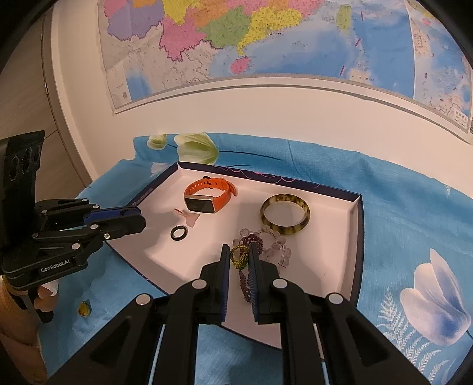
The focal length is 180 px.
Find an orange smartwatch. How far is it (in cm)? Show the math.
Pixel: (199, 203)
Edges: (187, 208), (229, 182)
Size in the image = √((229 − 187)² + (208 − 182)²) = 49 px
Real size ≈ 6.8 cm
Depth = focal length × real size / size in the image = 180 × 6.8 / 49 = 25.0 cm
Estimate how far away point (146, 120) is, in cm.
41.8
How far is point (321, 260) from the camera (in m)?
0.167
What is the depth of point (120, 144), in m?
0.574
